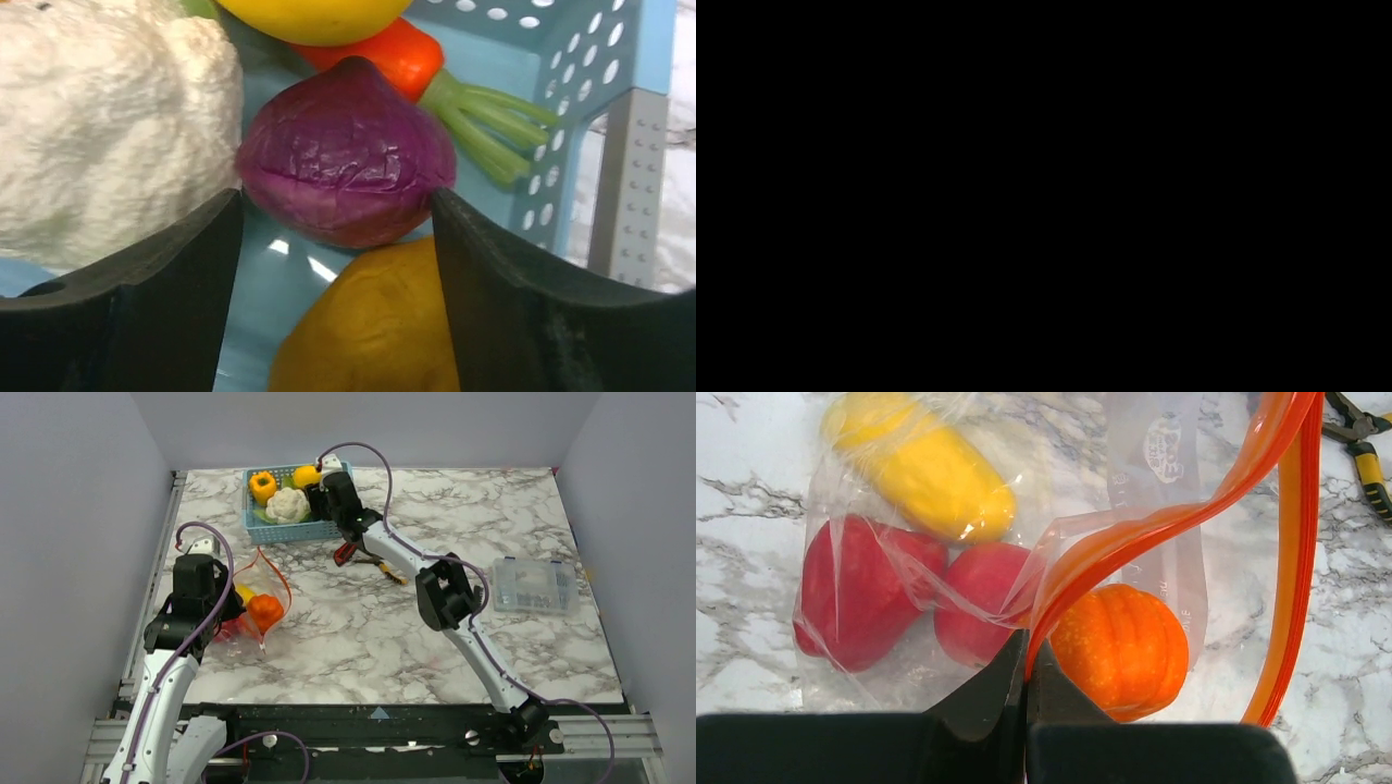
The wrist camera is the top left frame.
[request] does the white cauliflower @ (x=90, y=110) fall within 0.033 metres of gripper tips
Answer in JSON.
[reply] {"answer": false}
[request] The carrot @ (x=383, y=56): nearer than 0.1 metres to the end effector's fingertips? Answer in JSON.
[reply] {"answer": true}
